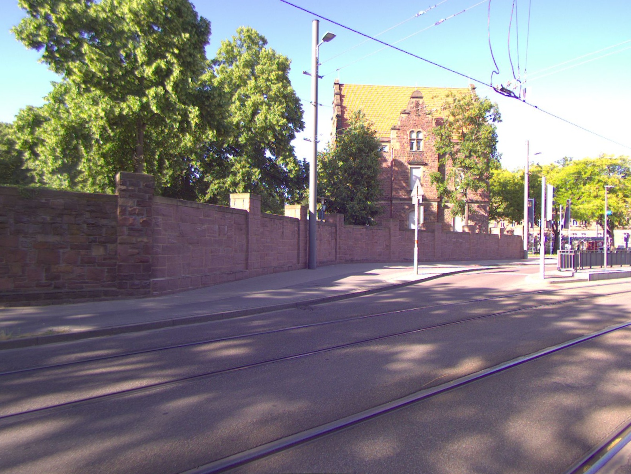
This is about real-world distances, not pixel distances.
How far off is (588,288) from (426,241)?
1407 centimetres

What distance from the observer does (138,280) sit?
8.99 meters

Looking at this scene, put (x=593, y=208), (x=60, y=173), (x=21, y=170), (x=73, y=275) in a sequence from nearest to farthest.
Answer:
(x=73, y=275) < (x=60, y=173) < (x=593, y=208) < (x=21, y=170)

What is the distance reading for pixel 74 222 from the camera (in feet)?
27.4

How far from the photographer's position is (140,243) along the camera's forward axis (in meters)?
8.97

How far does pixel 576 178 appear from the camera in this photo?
164 ft

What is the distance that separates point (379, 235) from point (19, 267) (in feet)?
61.9

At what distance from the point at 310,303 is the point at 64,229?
557 cm

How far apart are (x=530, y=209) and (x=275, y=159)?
96.7 ft

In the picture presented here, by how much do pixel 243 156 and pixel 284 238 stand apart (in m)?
18.0

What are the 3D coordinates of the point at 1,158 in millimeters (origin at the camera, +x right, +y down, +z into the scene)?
(-48026, -11441, 59558)

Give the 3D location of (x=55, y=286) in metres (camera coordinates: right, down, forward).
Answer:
(-5.43, 1.00, 8.13)

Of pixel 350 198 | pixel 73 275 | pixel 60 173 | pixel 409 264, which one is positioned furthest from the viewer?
pixel 350 198

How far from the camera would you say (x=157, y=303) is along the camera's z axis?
26.4ft

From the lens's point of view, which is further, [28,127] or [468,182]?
[468,182]

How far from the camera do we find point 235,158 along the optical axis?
31898 millimetres

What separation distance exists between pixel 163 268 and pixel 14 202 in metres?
3.22

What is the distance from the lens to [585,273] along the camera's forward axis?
17.0 meters

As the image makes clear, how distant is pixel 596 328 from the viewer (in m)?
6.89

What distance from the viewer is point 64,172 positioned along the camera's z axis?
15512 mm

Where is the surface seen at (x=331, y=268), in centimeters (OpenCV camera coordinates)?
(68, 128, 1672)

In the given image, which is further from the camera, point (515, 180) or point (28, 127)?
point (515, 180)

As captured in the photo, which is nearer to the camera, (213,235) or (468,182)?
(213,235)
